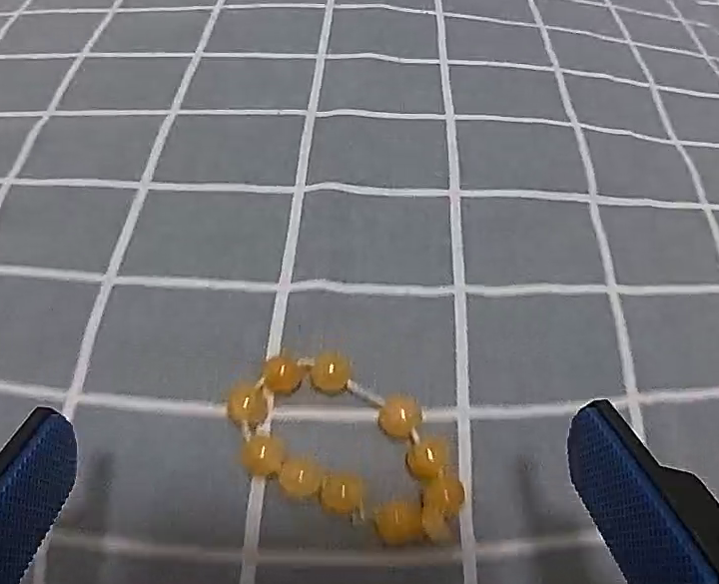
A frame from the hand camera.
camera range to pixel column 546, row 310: 0.171 metres
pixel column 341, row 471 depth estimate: 0.141 metres
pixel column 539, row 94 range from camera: 0.229 metres
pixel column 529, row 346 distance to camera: 0.164 metres
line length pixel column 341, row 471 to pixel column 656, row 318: 0.105 metres
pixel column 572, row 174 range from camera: 0.204 metres
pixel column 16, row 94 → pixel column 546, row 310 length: 0.209 metres
